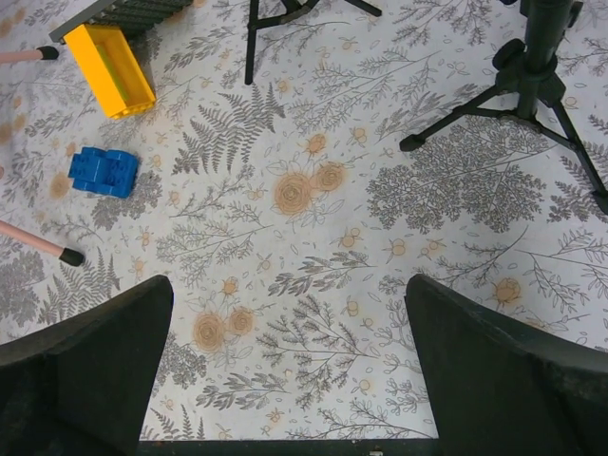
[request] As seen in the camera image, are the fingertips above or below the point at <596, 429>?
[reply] above
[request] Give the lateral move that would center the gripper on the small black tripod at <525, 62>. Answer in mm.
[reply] right 149
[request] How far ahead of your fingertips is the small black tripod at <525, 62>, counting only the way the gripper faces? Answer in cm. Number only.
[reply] 16.6
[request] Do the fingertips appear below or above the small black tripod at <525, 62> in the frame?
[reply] below
